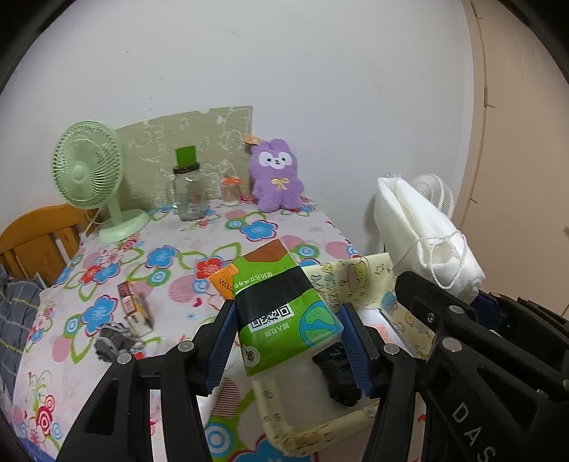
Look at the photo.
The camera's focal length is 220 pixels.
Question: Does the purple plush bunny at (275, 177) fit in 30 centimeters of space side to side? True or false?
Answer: True

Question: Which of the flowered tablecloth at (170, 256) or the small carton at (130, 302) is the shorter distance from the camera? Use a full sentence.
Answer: When the flowered tablecloth at (170, 256) and the small carton at (130, 302) are compared by distance to the camera, the closer is the small carton.

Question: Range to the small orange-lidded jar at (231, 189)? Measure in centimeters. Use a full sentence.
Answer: The small orange-lidded jar at (231, 189) appears at a camera distance of 56 centimeters.

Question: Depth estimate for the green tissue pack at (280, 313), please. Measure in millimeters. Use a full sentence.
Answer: The camera sees the green tissue pack at (280, 313) at a depth of 104 millimeters.

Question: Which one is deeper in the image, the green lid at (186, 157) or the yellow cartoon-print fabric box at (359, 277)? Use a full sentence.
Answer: Checking the yellow cartoon-print fabric box at (359, 277) against the green lid at (186, 157), the farther from the camera turns out to be the green lid.

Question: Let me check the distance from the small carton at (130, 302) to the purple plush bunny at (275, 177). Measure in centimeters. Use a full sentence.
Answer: The 3D distance between the small carton at (130, 302) and the purple plush bunny at (275, 177) comes to 43 centimeters.

